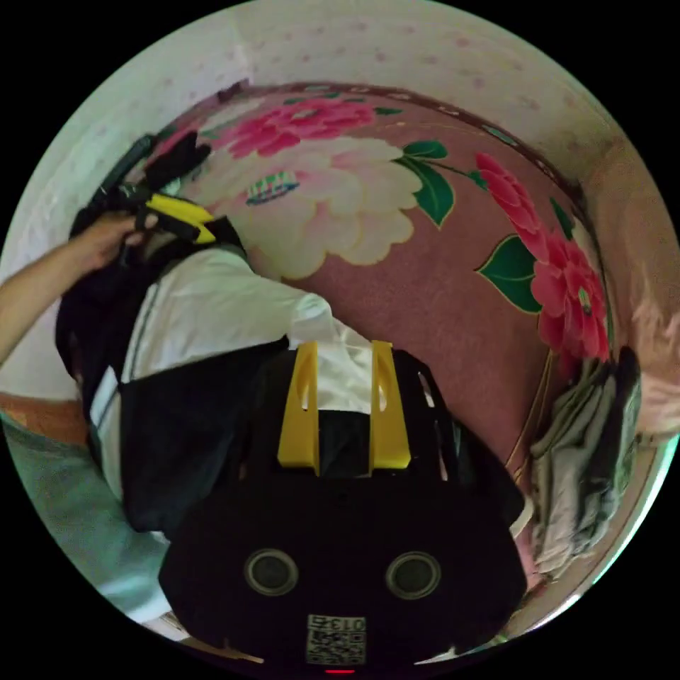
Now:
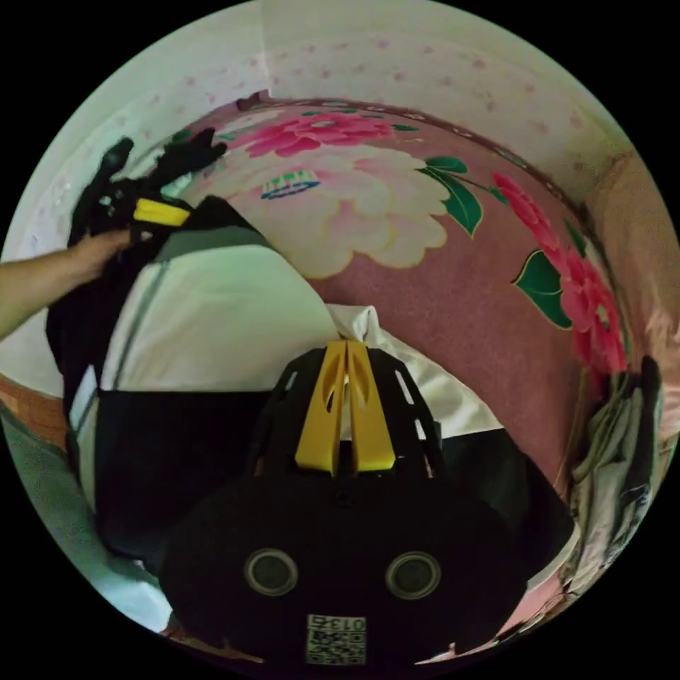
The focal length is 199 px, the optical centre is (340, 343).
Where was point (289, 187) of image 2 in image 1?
[271, 190]
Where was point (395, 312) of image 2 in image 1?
[359, 305]
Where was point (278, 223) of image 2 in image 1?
[262, 229]
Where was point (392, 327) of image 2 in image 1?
[355, 319]
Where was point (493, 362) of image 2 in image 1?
[447, 344]
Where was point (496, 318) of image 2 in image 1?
[454, 305]
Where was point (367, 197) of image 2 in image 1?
[340, 197]
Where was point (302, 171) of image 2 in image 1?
[283, 172]
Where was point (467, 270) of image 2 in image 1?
[429, 262]
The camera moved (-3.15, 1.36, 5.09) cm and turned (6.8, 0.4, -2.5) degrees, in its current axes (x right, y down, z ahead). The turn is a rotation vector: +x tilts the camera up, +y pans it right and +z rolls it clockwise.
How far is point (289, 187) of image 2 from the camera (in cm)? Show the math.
In image 1: (271, 190)
Lens distortion: too large to triangulate
Depth ≈ 26.4 cm
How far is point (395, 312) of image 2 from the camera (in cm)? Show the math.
In image 1: (359, 305)
Lens distortion: small
With the camera's turn undone = (359, 305) rotated by (-6.8, -0.4, 2.5) degrees = (358, 330)
Disparity in x = 358 − 395 = -37 px
Pixels from centre = 358 − 340 = 18 px
Depth = (focal length × move right − pixels from centre × move ahead) / disparity = (199 × (-3.15) − 18 × 5.09) / (-37) = (-626.85 − 91.62) / (-37) = -718.47 / (-37) = 19.4 cm
